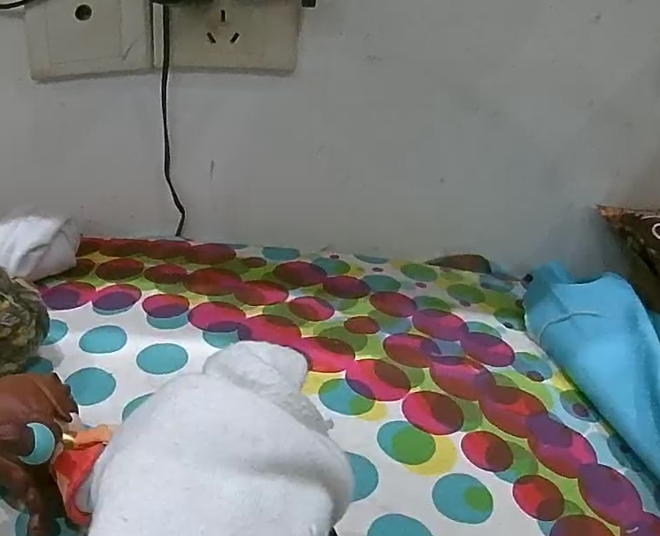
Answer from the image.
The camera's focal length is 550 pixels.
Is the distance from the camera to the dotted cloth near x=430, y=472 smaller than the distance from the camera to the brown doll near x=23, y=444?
No
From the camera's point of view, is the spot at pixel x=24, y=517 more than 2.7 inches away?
Yes
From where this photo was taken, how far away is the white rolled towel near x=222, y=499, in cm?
8.9 centimetres
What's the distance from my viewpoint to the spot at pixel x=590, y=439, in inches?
9.0 inches
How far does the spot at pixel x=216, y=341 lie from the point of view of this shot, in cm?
26.0 centimetres
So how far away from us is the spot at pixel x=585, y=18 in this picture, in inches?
11.7 inches
